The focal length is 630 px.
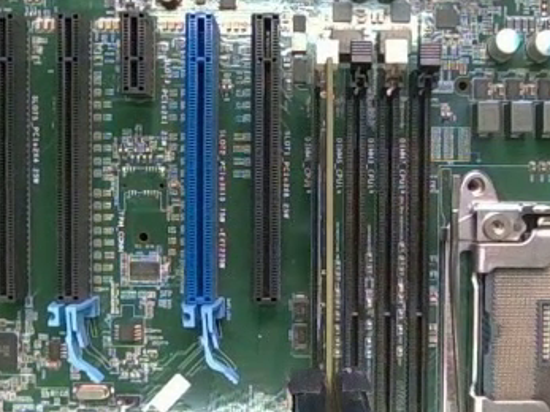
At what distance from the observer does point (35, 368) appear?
205 millimetres

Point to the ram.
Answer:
(328, 224)

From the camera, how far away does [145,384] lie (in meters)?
0.20

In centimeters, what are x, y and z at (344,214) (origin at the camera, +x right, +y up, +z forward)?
(2.2, -0.3, 19.9)

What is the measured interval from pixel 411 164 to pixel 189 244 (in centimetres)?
7.4

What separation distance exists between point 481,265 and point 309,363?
0.207ft

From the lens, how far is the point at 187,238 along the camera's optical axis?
0.20m

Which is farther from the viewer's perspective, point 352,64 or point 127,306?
point 127,306

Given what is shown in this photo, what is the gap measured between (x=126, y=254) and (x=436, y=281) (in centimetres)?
10.0

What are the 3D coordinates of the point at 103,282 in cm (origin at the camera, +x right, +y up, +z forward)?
(-5.5, -2.5, 20.4)

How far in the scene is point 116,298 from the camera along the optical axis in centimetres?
20.4

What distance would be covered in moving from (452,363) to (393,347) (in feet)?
0.07

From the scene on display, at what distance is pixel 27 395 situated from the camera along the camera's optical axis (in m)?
0.20

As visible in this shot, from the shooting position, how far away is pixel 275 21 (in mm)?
192

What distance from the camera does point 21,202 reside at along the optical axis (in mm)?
201

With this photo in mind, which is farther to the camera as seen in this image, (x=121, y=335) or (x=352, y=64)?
(x=121, y=335)

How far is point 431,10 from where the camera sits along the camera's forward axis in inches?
7.80
